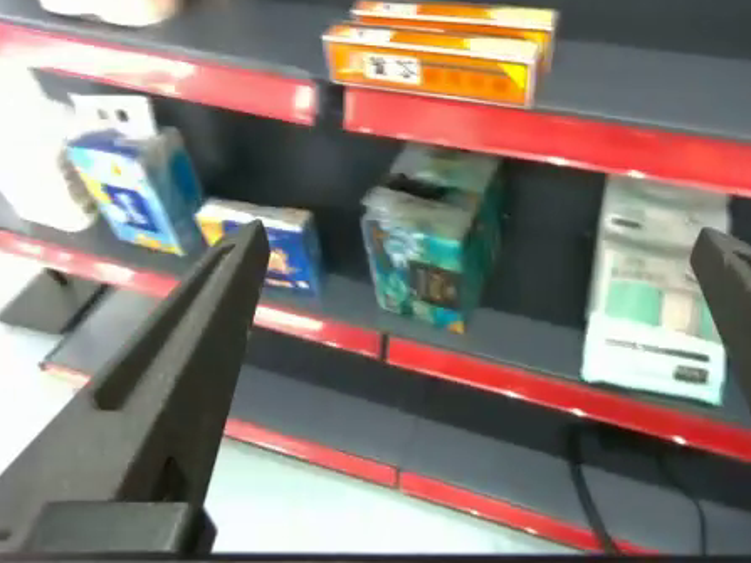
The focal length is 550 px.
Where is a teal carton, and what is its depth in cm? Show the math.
Pixel: (135, 170)
Opposite edges: (120, 134), (166, 251)
Size in the image = √((166 − 120)² + (251 − 134)²) = 126 px
Physical size ≈ 18.8 cm
Distance = focal length × physical size ÷ size in the image = 550 × 18.8 ÷ 126 = 82.1 cm
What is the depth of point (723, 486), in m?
0.993
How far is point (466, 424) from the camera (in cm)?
105.2
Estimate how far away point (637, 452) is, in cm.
102.9
